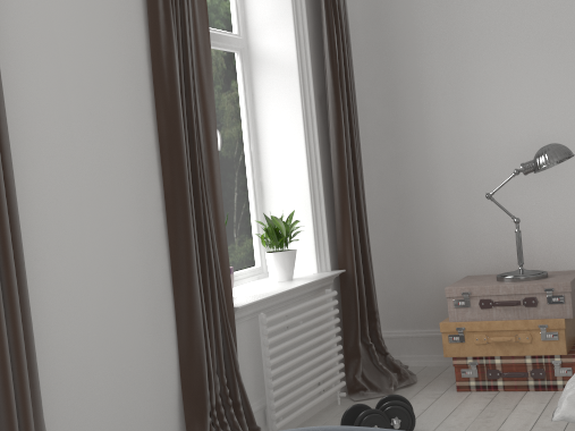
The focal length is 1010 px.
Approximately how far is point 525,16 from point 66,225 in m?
3.36

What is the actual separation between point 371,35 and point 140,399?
3155 millimetres

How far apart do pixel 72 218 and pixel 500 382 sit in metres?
2.71

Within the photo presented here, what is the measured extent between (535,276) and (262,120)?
1675mm

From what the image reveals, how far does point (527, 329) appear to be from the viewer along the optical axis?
511cm

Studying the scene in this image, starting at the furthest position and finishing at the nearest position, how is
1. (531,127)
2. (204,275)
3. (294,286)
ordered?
(531,127)
(294,286)
(204,275)

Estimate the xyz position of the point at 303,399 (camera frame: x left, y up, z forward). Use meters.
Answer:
(-0.08, -0.87, 4.76)

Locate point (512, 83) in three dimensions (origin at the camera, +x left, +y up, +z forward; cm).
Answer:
(-129, 76, 576)

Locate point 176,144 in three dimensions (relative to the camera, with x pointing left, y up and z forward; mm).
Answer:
(432, 276, 3912)

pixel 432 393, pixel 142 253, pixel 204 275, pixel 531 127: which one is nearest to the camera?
pixel 142 253

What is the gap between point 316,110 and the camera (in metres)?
5.50

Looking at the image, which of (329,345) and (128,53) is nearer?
(128,53)

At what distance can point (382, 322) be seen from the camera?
20.3 feet

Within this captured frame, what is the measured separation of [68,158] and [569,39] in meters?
3.32

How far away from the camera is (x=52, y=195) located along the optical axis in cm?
329

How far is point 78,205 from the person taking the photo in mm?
3421

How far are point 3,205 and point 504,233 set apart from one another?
3.67m

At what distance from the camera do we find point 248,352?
14.8ft

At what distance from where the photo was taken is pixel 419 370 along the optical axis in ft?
19.5

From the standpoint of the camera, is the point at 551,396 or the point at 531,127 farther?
the point at 531,127

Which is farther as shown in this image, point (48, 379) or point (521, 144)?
point (521, 144)

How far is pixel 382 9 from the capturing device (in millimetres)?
6038

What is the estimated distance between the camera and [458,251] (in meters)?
5.96
